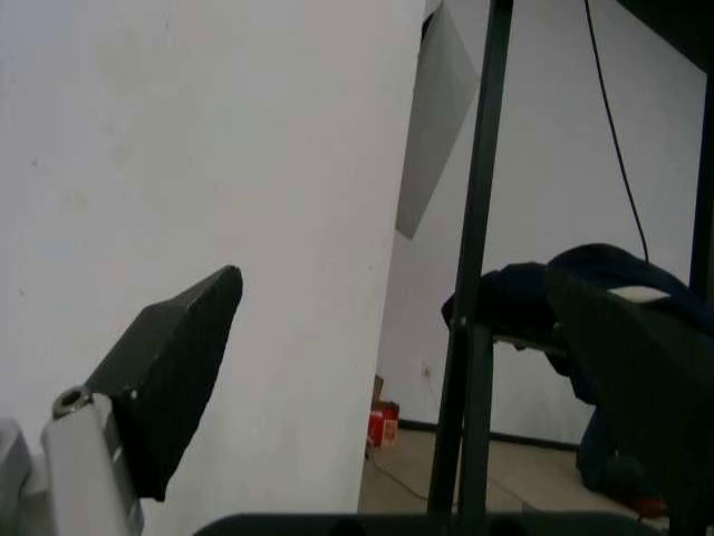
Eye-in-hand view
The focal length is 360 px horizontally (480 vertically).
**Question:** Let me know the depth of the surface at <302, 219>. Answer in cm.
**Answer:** about 24.7 cm

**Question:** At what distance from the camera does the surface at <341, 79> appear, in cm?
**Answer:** about 25.8 cm

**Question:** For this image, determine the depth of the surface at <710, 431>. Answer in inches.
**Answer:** about 2.6 in

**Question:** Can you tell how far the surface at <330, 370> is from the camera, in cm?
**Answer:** about 25.1 cm

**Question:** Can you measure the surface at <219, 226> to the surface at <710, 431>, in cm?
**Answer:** about 22.4 cm

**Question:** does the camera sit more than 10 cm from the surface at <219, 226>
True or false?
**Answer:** true

